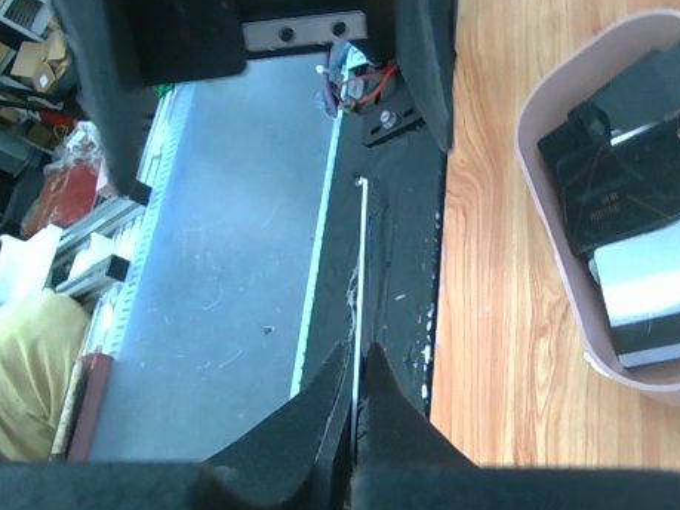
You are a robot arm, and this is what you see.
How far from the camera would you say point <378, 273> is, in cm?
Roughly 44.9cm
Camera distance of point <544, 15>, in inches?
Roughly 16.8in
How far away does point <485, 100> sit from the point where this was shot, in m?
Roughly 0.438m
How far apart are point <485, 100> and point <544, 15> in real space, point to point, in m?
Roughly 0.068m
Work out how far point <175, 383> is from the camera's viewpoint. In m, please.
Roughly 0.605m
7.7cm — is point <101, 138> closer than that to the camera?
No
